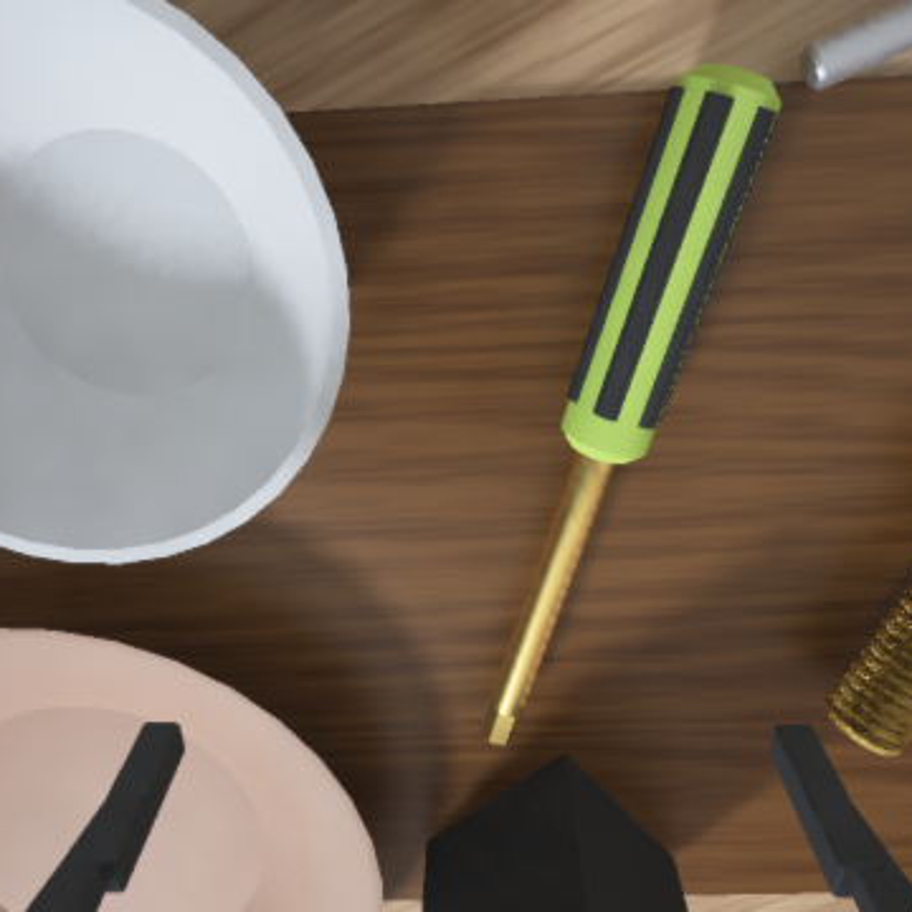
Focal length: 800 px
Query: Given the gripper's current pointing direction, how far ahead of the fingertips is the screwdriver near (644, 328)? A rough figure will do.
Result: The screwdriver near (644, 328): 45mm.
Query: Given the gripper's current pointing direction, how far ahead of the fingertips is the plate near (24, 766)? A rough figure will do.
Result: The plate near (24, 766): 55mm.
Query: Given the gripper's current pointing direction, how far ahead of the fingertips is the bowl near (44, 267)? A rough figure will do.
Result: The bowl near (44, 267): 63mm.
